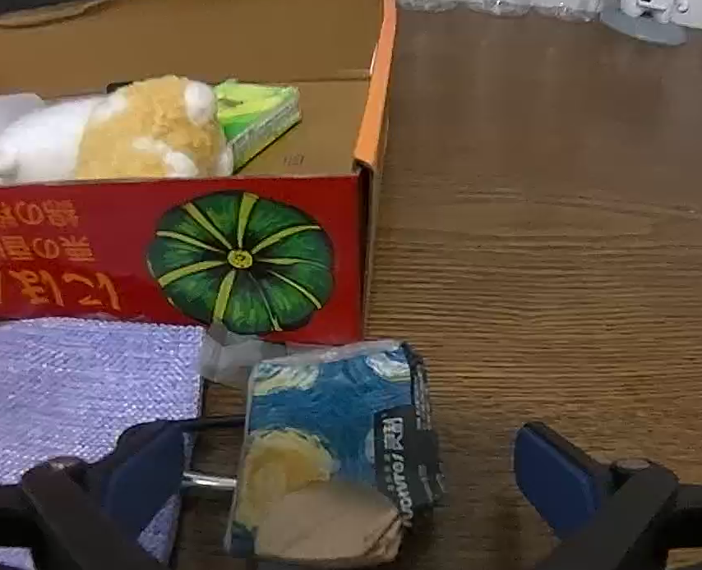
**Range to the spot at x=364, y=558?
Options: 3.5 cm | 6.8 cm | 1.8 cm | 13.1 cm**
13.1 cm

**The spot at x=612, y=312 — depth?
Options: 182.2 cm | 21.5 cm | 43.8 cm | 89.4 cm**
21.5 cm

**What's the depth to the spot at x=646, y=237?
Options: 156.7 cm | 24.8 cm | 84.8 cm | 45.9 cm**
24.8 cm

**Find the distance between the spot at x=459, y=487 and the spot at x=364, y=558.
Options: 4.5 cm | 3.0 cm | 1.3 cm | 2.0 cm**
4.5 cm

